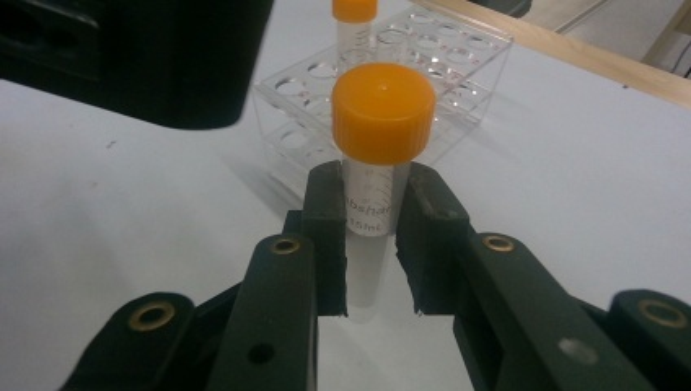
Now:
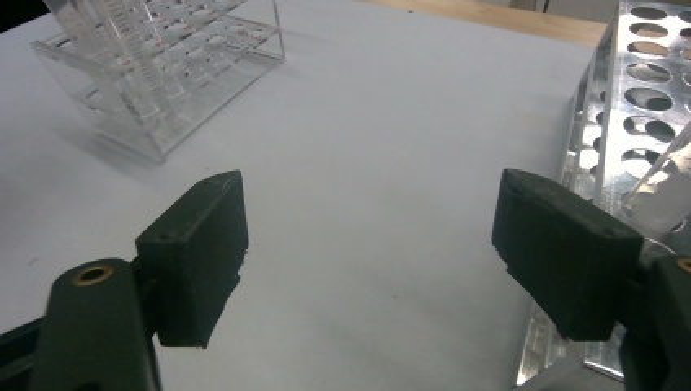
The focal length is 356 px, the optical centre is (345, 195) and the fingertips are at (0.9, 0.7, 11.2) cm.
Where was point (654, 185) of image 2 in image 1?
out of view
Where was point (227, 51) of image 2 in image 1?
[438, 113]
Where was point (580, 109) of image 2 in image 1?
out of view
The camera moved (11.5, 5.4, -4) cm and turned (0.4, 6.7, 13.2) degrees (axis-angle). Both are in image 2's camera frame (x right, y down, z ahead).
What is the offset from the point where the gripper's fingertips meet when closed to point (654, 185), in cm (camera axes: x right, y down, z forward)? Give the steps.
Match in image 1: out of view, so can't triangulate
Depth: about 11.2 cm
Right of the camera: about 9.9 cm
Down from the camera: about -0.3 cm
Offset = (right, down, depth) - fingertips = (9.9, -0.3, 11.2) - (0.9, 0.7, 11.2) = (9.0, -1.0, 0.0) cm
Would closing now pinch that exact spot? no
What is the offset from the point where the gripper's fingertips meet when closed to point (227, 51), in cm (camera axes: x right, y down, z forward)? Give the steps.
Match in image 1: (438, 113)
Lens distortion: small
Without the rotation = (438, 113) rotated by (-0.4, -6.7, -13.2) degrees = (375, 103)
Parallax in x = 375 - 227 = 148 px
Pixels from centre = 375 - 345 = 30 px
Depth = (focal length * move right - pixels from centre * move ahead) / parallax = (356 * 11.5 - 30 * (-4)) / 148 = (4094 - (-120)) / 148 = 4214 / 148 = 28.5 cm
Right of the camera = (x - centre x) * depth / focal length = (227 - 345) * 28.5 / 356 = -9.4 cm
Down from the camera = (y - centre y) * depth / focal length = (51 - 195) * 28.5 / 356 = -11.5 cm
Offset = (right, down, depth) - fingertips = (-9.4, -11.5, 28.5) - (0.9, 0.7, 11.2) = (-10.3, -12.2, 17.3) cm
Would closing now pinch that exact spot? no
